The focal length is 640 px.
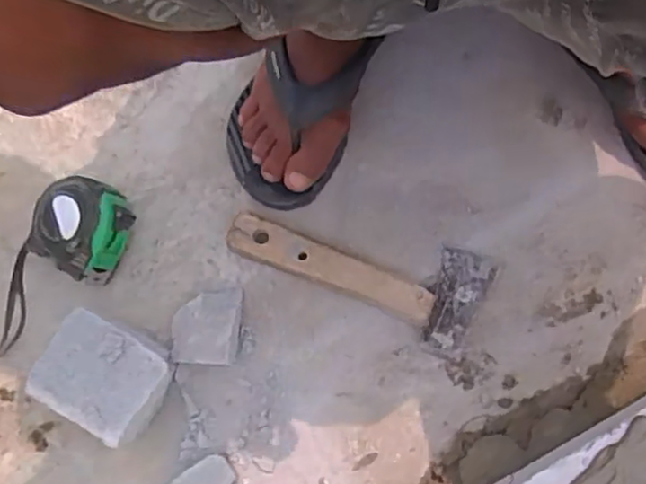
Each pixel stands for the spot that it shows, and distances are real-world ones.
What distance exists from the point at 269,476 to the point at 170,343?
140 mm

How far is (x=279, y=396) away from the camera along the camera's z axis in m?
0.567

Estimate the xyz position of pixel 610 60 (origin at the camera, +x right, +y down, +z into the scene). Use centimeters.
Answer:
(15.2, -9.6, 31.6)

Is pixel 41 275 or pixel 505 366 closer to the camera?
pixel 505 366

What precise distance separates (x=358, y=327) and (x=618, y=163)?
28.1 cm

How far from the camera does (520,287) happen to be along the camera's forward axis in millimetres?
552

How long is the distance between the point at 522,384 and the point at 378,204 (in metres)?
0.208

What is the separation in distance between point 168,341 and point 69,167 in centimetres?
20.0

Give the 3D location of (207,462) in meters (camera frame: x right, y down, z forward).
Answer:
(-0.089, 0.179, 0.553)

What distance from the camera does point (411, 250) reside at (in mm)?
578

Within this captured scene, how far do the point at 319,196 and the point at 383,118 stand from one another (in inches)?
3.77

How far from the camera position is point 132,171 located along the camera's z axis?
64.5 cm

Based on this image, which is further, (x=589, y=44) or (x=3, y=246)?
(x=3, y=246)

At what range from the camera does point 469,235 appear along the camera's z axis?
565mm

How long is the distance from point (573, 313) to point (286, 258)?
0.259m

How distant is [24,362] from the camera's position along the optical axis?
609mm

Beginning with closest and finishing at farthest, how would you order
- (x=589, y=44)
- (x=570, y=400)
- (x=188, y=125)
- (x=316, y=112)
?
(x=589, y=44) → (x=570, y=400) → (x=316, y=112) → (x=188, y=125)

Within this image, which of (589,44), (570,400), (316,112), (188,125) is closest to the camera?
(589,44)

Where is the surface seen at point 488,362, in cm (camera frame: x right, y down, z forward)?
(14.4, 10.4, 54.0)

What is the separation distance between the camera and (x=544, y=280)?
0.549 meters

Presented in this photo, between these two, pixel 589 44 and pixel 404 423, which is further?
pixel 404 423

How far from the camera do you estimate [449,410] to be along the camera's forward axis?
1.756 ft

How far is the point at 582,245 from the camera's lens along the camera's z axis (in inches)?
21.50
